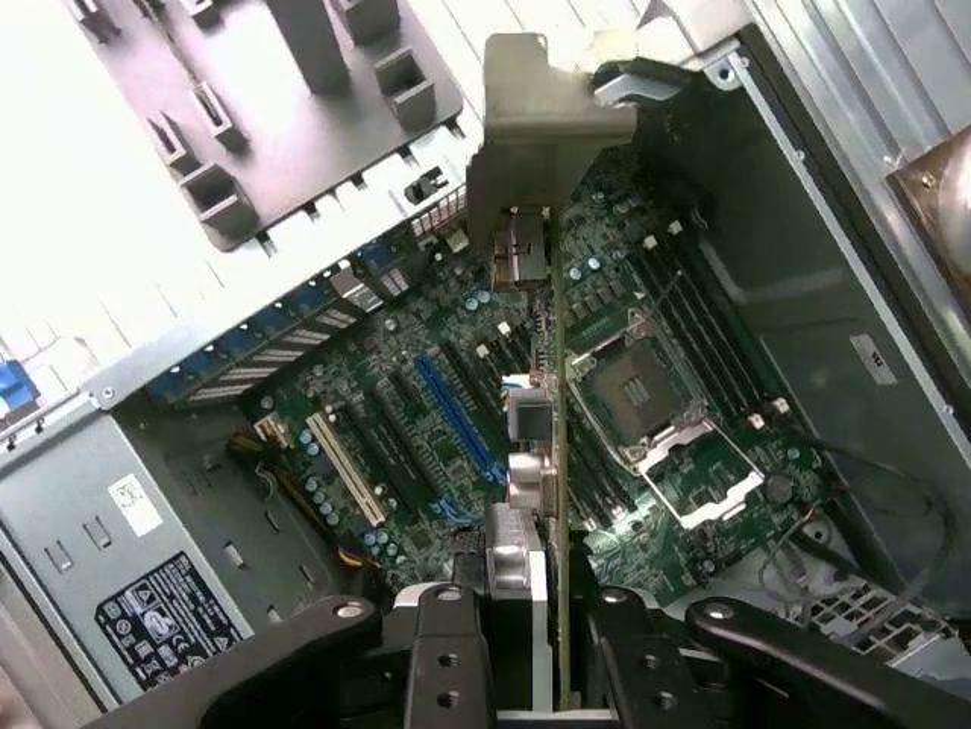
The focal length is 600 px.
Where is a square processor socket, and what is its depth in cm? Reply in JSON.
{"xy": [631, 386], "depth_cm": 41.9}
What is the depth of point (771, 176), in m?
0.296
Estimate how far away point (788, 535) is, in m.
0.409
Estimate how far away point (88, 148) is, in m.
0.425
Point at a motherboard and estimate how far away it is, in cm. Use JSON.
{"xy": [689, 471], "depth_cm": 42.2}
